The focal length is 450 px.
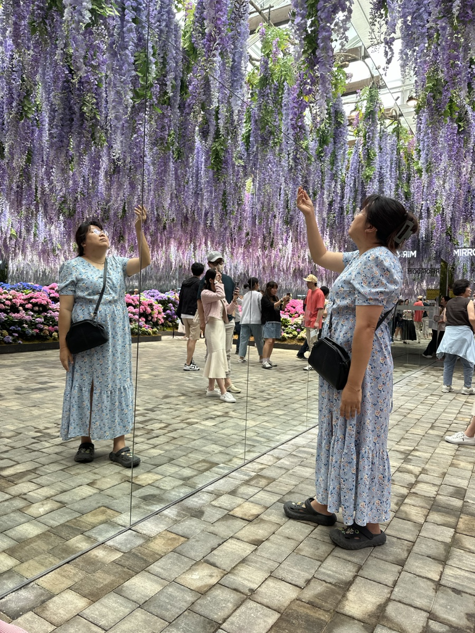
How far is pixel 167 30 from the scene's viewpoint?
2.56 metres

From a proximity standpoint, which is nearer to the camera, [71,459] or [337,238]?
[71,459]

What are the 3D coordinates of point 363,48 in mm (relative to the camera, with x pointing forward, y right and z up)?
(3938, 1097, 2339)

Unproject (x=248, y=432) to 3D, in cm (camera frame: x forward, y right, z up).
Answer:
(312, 8, -80)

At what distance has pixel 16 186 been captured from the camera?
74.5 inches

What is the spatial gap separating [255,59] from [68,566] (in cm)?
401

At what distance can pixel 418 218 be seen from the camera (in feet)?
23.3

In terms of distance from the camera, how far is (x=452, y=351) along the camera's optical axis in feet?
17.4

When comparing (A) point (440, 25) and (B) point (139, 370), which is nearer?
(B) point (139, 370)

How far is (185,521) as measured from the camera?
2045 mm

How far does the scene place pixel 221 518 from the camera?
82.4 inches

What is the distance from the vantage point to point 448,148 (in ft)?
16.6

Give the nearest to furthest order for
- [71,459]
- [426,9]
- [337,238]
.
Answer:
[71,459] < [426,9] < [337,238]

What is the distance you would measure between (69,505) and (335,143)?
4.74 metres

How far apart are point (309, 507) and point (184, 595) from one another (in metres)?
0.80

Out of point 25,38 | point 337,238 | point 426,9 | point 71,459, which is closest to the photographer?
point 25,38

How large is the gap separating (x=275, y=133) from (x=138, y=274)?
2319mm

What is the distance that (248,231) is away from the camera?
11.5 feet

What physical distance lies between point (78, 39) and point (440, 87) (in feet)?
10.2

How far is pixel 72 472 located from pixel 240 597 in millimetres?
1057

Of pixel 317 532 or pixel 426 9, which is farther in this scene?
pixel 426 9

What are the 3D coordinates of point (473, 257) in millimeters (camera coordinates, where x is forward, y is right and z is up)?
(7289, 3811, 958)

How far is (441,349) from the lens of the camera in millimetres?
5379
